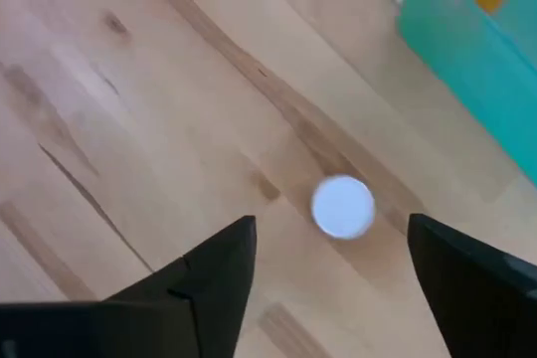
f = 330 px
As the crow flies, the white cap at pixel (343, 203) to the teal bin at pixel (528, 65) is 0.102 meters.
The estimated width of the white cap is 0.027 meters.
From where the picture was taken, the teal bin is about 0.142 meters away.
